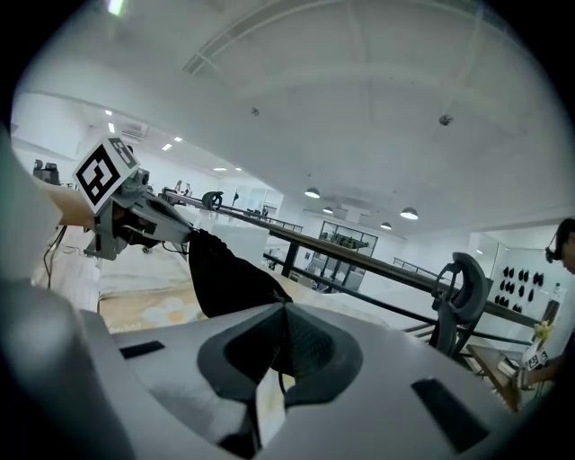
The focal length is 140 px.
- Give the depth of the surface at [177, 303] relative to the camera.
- 0.321 m
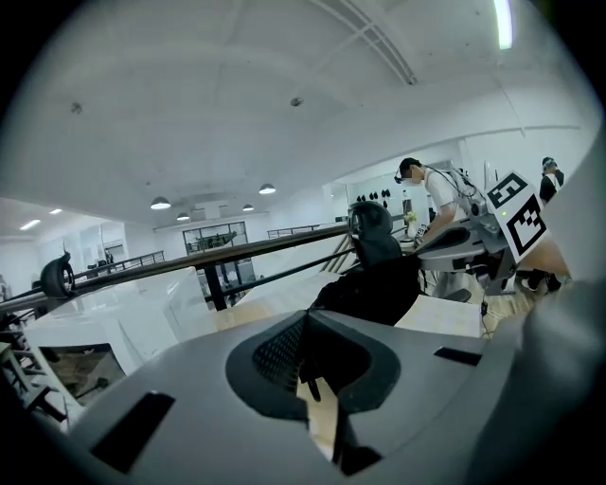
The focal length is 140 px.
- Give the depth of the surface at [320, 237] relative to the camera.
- 1.011 m
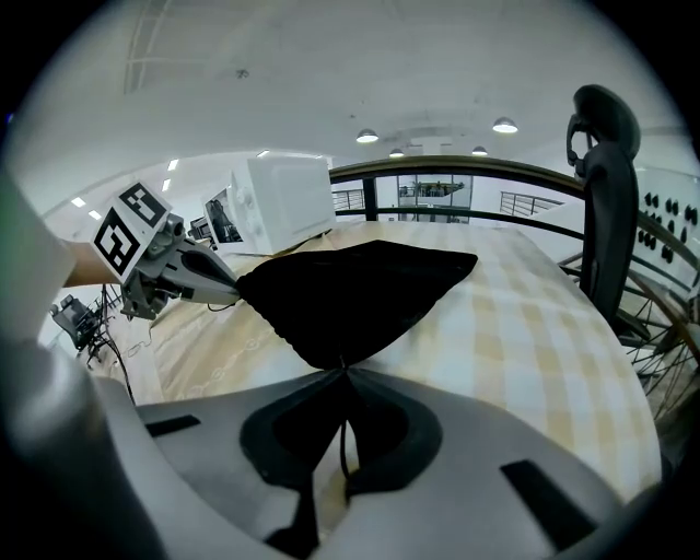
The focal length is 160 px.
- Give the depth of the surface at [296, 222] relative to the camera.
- 0.429 m
